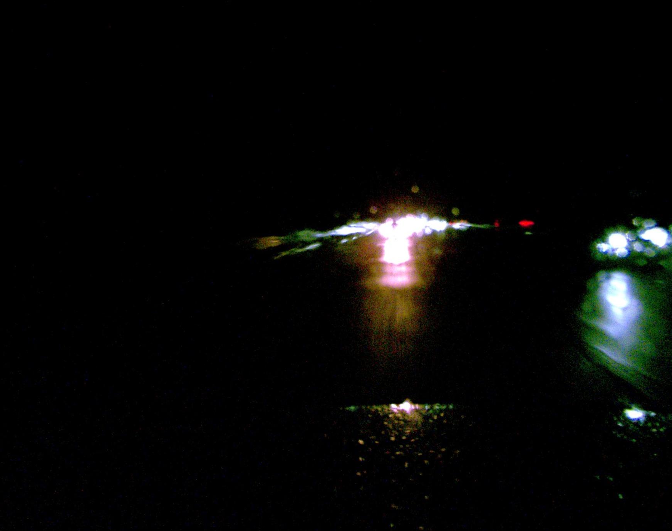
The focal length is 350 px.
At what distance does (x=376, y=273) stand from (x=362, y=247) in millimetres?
11629

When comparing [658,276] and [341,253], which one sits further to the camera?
[341,253]

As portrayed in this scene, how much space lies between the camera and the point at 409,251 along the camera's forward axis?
18.8m

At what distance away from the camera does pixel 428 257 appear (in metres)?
15.7

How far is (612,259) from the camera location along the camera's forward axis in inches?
452

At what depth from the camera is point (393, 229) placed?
1285 inches

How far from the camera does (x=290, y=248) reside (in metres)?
21.8

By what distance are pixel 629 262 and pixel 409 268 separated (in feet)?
25.3

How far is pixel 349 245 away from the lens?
2535 cm

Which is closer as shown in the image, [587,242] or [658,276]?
[658,276]

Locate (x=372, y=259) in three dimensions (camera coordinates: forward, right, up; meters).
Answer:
(15.22, 1.61, 0.23)

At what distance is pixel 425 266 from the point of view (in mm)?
12636

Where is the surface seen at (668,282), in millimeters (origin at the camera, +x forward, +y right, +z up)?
(7487, 8089, -482)

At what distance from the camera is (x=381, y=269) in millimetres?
12243

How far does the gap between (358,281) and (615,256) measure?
9462 mm

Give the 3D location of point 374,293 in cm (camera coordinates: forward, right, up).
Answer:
(840, 92, -66)

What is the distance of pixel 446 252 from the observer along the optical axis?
1712 cm

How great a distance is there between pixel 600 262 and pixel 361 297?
9.38 m

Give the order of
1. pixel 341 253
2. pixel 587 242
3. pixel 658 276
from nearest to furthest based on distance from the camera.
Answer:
pixel 658 276, pixel 587 242, pixel 341 253

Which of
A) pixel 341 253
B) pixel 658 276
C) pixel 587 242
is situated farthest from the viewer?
pixel 341 253

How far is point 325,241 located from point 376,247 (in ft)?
22.5

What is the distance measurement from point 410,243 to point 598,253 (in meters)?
13.9
